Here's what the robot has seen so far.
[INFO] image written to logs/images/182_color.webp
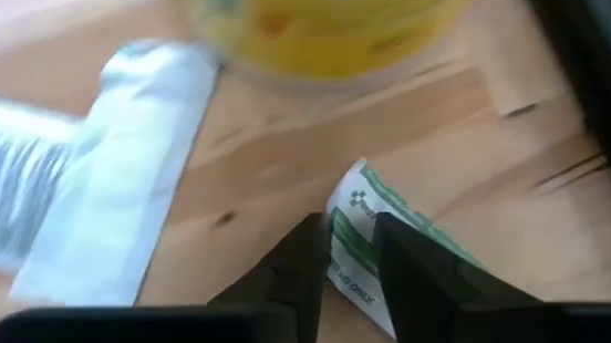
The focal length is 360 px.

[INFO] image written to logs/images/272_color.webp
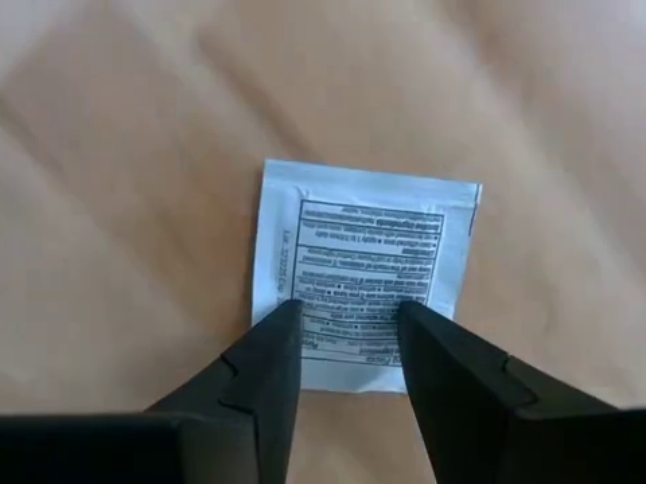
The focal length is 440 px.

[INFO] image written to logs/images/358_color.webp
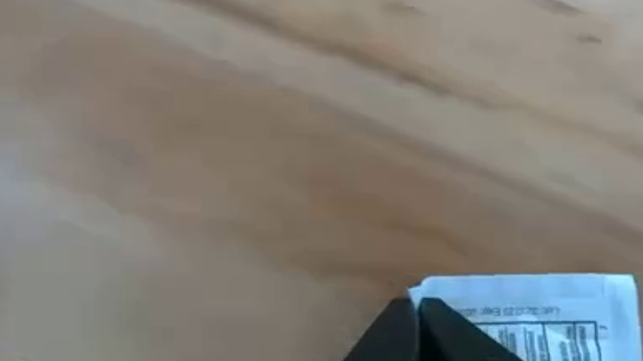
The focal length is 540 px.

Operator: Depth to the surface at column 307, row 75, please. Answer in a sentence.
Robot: The surface at column 307, row 75 sits about 4.9 inches away.
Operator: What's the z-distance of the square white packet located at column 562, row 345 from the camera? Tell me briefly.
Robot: Roughly 4.1 inches.
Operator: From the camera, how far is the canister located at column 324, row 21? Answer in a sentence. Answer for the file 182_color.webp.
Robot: It's roughly 3.4 inches from the lens.
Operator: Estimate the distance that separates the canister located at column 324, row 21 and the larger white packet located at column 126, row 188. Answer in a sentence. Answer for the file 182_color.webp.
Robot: It comes to 3.3 inches.
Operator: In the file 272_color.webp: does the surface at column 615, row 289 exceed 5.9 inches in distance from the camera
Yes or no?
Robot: no
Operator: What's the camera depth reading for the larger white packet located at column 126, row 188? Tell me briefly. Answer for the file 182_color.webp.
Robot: 4.7 inches or so.
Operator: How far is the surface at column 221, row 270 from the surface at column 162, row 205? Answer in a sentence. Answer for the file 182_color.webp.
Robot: It comes to 1.1 inches.
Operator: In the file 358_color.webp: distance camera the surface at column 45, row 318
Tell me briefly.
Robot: Around 4.9 inches.
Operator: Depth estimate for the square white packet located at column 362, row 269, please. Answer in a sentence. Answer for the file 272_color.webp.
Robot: The depth is 4.2 inches.
